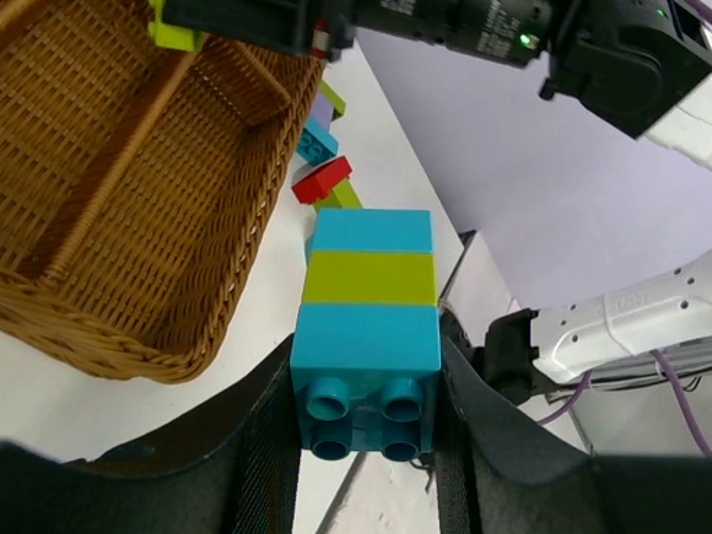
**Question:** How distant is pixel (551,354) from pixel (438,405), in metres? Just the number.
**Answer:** 0.458

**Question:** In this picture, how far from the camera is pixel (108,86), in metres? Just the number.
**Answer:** 0.411

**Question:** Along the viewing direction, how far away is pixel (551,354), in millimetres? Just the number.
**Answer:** 538

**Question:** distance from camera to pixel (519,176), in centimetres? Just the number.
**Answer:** 79.3

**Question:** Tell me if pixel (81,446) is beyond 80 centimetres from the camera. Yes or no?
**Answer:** no

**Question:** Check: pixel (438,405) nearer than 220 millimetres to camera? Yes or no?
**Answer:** yes

